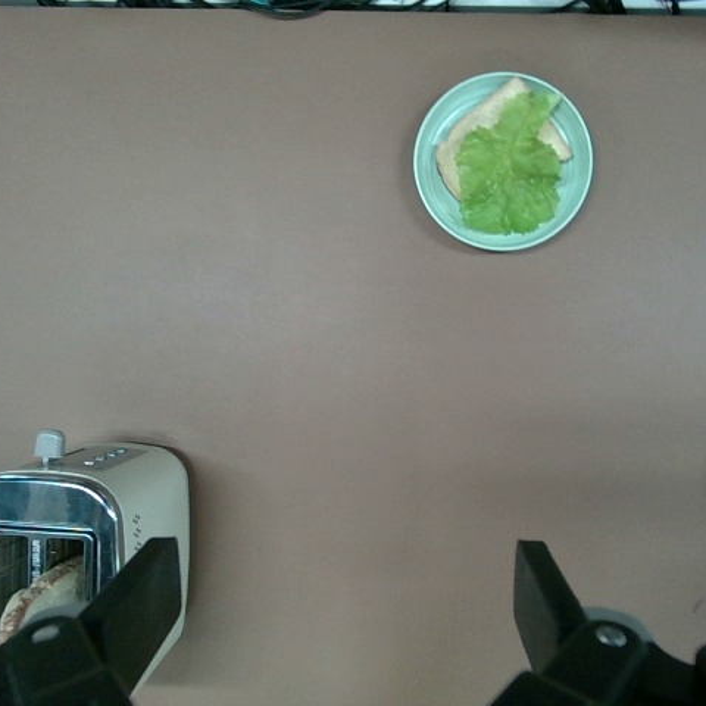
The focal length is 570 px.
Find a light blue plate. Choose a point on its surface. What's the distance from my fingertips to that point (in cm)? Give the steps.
Where the fingertips would meet: pixel (346, 574), depth ≈ 16.4 cm
Light blue plate: pixel (468, 94), depth ≈ 63.4 cm
Ahead = object depth - fingertip depth = 63.4 - 16.4 = 47.0 cm
Right of the fingertips ≈ 10.6 cm
Down from the fingertips ≈ -35.8 cm
Distance = √(ahead² + right² + down²) = √(47.0² + 10.6² + (-35.8)²) = 60.0 cm
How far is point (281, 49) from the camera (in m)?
0.656
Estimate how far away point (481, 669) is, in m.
0.671
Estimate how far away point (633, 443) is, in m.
0.657
